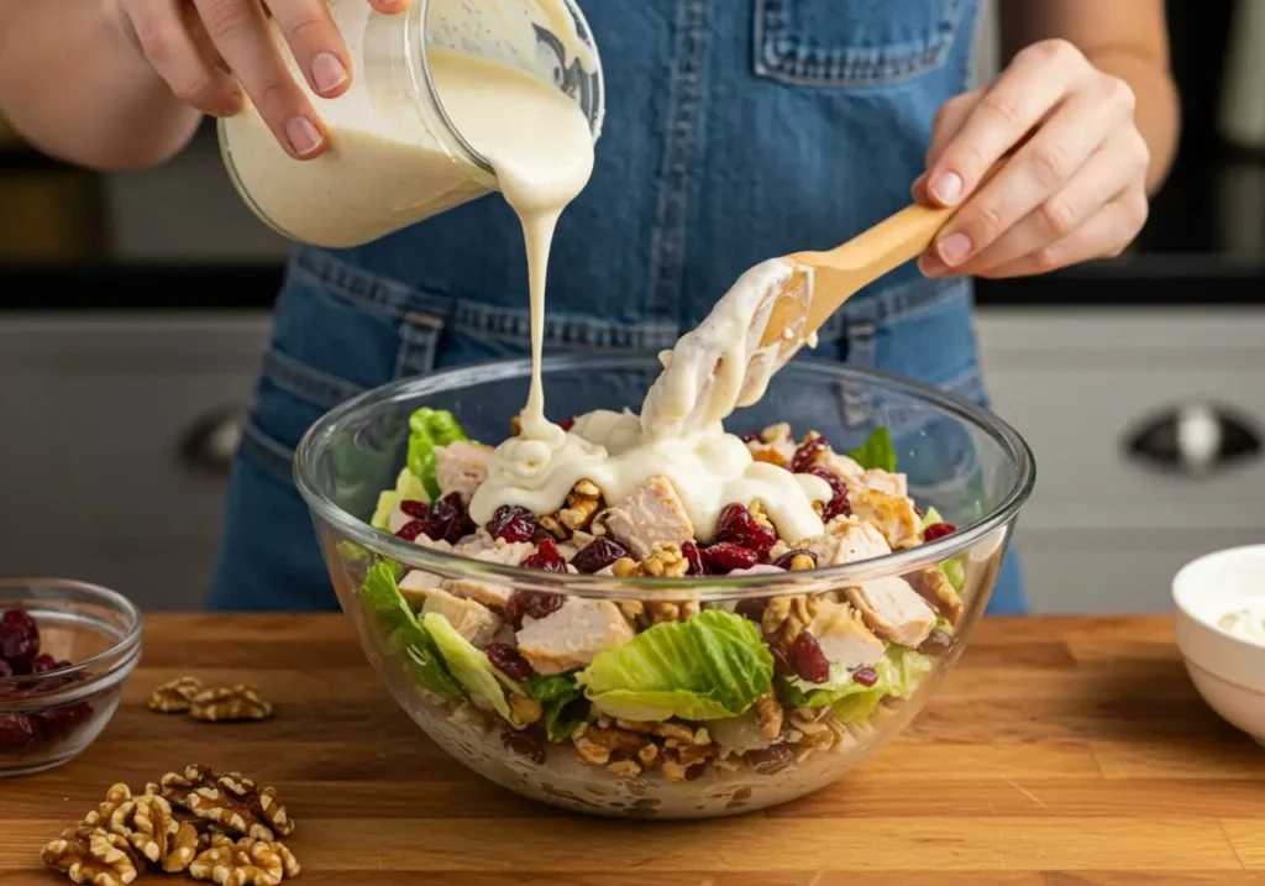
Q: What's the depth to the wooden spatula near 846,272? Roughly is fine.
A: 84 cm
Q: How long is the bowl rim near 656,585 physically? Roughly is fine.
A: 23 cm
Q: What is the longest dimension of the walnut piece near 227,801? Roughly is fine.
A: 5 cm
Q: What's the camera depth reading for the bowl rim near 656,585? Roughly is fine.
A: 71 cm
